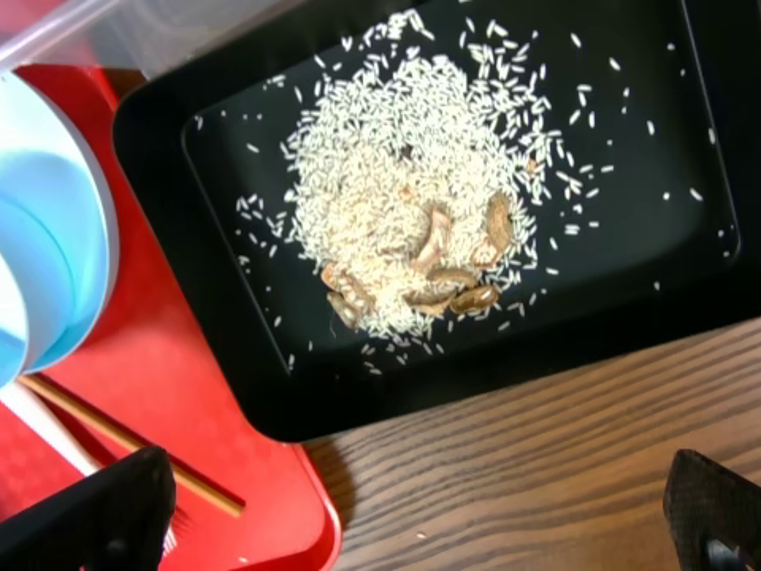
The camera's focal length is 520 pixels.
Operator: Ignoring left-right and up-down, how far ahead of the fingers along the approach axis is the black tray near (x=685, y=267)?
Robot: 16.0cm
Operator: For alignment with the black tray, what lateral step should the arm take?
Robot: 12.9cm to the right
